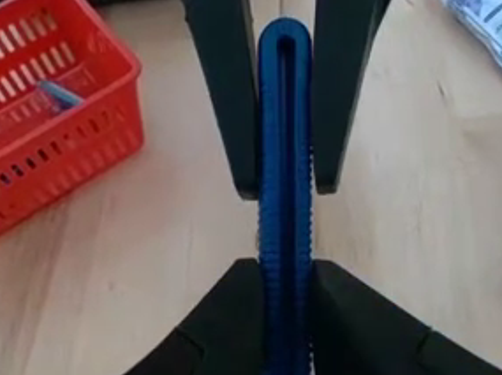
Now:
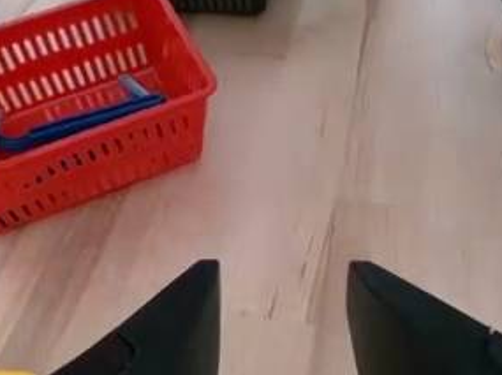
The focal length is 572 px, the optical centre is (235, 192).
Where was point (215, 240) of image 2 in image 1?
[168, 233]
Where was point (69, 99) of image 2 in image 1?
[3, 112]
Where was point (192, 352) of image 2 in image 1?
on the gripper
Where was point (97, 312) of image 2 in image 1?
[61, 323]
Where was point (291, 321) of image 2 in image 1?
hidden
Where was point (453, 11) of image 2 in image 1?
out of view
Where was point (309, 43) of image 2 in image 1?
hidden
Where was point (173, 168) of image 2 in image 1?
[113, 164]
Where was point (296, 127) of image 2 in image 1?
hidden
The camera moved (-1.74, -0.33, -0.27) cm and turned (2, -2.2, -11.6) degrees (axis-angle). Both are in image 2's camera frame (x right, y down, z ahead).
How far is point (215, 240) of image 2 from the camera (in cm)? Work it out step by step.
In image 1: (168, 233)
Lens distortion: small
Without the rotation = (168, 233) rotated by (-2, 2.2, 11.6) degrees = (181, 241)
Disparity in x = 181 - 215 = -34 px
Pixels from centre = 181 - 235 = -54 px
Depth = (focal length * move right - pixels from centre * move ahead) / disparity = (572 * (-1.74) - (-54) * (-0.27)) / (-34) = (-995.28 - 14.58) / (-34) = -1009.86 / (-34) = 29.7 cm
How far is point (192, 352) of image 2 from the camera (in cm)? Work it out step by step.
In image 1: it moves with the camera, so can't triangulate
Depth by eye ~ 7.7 cm
